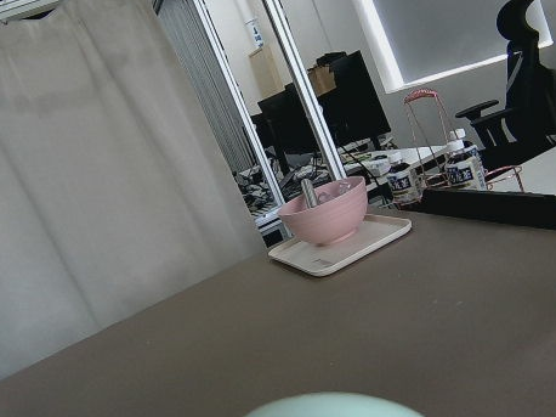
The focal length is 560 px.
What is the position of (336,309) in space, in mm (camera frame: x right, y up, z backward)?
(87, -150, -835)

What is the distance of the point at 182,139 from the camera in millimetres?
1878

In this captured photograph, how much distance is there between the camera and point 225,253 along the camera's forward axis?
192.1 centimetres

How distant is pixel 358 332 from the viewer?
2.400 ft

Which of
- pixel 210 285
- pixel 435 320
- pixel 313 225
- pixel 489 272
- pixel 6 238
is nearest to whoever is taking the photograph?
pixel 435 320

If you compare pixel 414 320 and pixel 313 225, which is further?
pixel 313 225

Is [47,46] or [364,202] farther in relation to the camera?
[47,46]

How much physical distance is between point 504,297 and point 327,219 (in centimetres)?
48.1

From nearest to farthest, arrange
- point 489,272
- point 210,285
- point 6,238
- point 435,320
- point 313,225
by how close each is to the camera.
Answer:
point 435,320
point 489,272
point 313,225
point 210,285
point 6,238

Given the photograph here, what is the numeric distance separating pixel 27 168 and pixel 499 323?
60.82 inches

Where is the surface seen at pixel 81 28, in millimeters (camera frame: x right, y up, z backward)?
(-630, 578, -1803)

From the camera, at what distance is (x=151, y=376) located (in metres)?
0.875

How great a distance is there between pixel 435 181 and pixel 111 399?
0.751m

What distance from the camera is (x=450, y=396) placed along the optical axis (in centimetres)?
52.8

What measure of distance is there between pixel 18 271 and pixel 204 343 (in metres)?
1.085

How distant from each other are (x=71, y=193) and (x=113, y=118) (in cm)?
27.8

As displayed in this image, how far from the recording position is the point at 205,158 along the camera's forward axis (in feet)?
6.253

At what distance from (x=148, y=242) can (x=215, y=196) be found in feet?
0.880

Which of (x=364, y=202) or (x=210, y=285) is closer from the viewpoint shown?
(x=364, y=202)

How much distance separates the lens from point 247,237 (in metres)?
1.946

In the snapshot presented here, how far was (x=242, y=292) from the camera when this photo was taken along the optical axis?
1100 millimetres

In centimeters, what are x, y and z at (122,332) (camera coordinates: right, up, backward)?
(-32.2, -25.6, -116.5)

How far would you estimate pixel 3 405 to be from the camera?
1027 mm
